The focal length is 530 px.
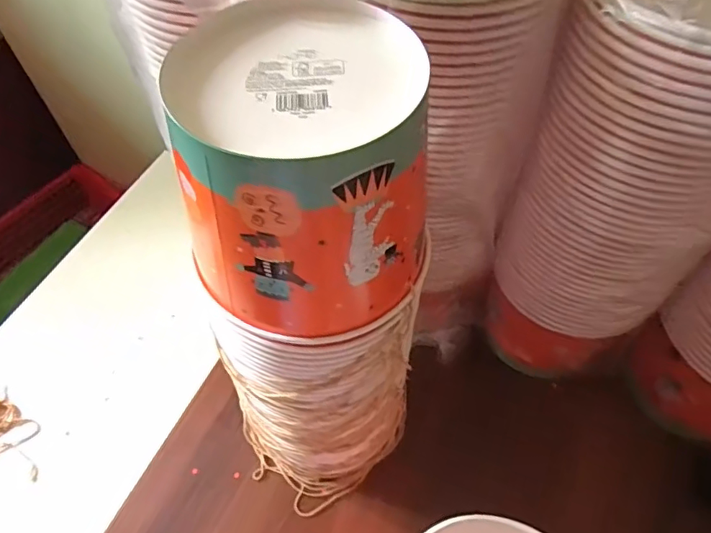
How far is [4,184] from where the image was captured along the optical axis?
1.087 m

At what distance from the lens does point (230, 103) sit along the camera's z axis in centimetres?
26.1

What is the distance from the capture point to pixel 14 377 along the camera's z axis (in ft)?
2.028

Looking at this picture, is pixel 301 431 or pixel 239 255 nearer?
pixel 239 255

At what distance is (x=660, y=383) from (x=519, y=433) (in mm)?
153

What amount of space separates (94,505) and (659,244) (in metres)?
0.578

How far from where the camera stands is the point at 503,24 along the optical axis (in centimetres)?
32.5

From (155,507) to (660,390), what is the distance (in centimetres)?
54.0

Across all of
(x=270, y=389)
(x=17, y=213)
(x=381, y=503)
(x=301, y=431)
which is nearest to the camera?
(x=270, y=389)

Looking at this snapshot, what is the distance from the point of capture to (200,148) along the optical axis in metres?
0.237

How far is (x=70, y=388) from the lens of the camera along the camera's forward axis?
0.620m

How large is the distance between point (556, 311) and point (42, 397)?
0.579 m

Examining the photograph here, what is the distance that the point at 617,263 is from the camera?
0.420m

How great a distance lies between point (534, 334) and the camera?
58.5cm

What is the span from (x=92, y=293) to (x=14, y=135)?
1.913ft

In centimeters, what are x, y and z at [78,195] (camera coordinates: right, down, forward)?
(-62.0, -15.9, 116.3)

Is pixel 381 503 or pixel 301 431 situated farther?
pixel 381 503

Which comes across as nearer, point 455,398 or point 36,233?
point 455,398

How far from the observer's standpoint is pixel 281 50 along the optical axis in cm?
29.1

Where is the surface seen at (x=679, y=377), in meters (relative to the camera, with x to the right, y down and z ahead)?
(0.324, 0.112, 0.551)

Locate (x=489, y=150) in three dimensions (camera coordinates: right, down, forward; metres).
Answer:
(0.097, -0.084, 0.398)

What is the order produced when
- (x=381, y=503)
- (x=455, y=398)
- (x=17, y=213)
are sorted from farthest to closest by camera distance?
1. (x=17, y=213)
2. (x=455, y=398)
3. (x=381, y=503)

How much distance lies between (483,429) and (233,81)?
479 mm
